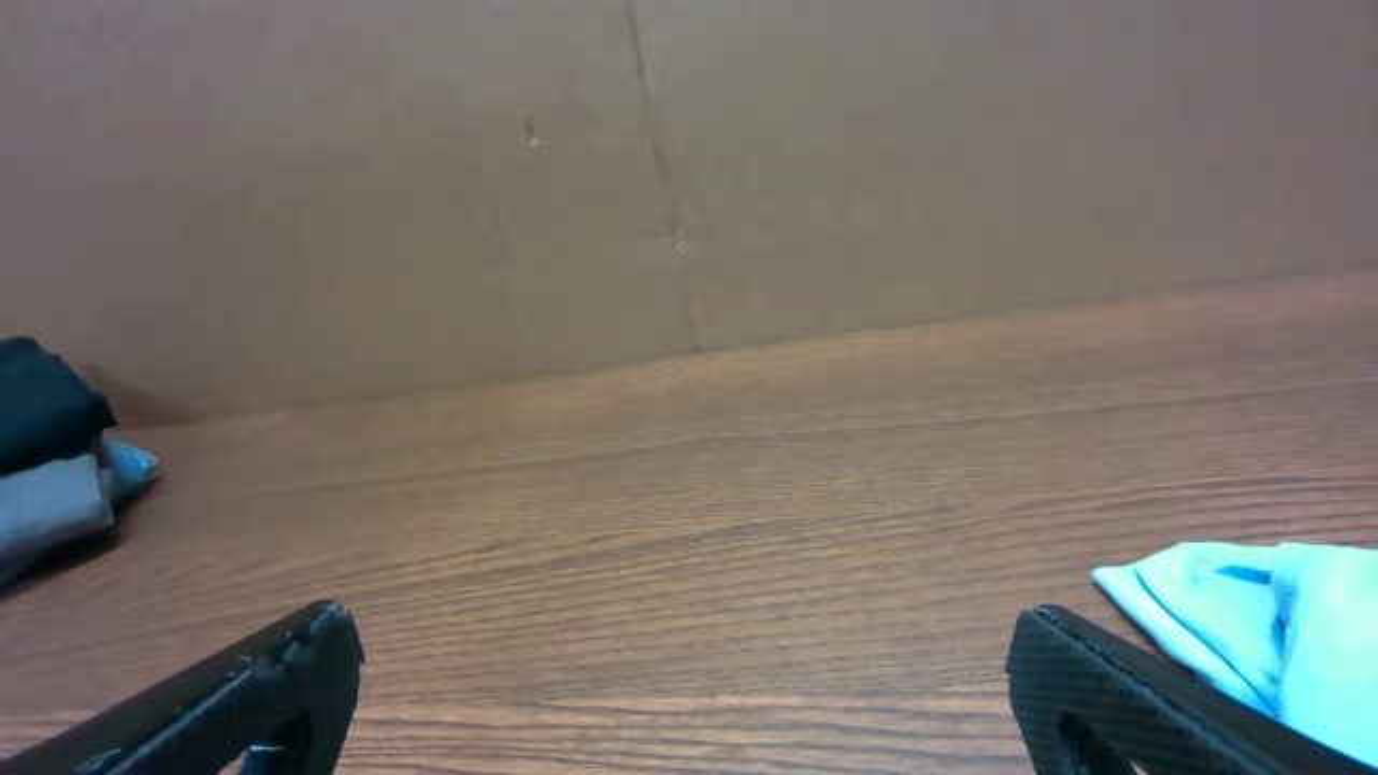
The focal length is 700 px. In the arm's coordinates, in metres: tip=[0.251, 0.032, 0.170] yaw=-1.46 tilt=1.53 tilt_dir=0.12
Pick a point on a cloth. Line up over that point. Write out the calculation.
Cloth: at (1256, 612)
Where the gripper would land: below the picture
Error right in the picture ≈ 0.190 m
Error up in the picture ≈ 0.131 m
Picture right, in the arm's axes = (cos(yaw), sin(yaw)) = (cos(-1.46), sin(-1.46)) = (0.111, -0.994)
Picture up, in the arm's axes = (-sin(yaw), cos(yaw)) = (0.994, 0.111)
Move = error right × picture right + error up × picture up = 0.190 × (0.111, -0.994) + 0.131 × (0.994, 0.111) = (0.151, -0.174) m
Target = tip + move = (0.251, 0.032) + (0.151, -0.174) = (0.402, -0.142) m
Length of the move = √(0.151² + (-0.174)²) = 0.230 m
Lined up before moving (within 0.02 m)? 0.230 ≥ 0.02, so no
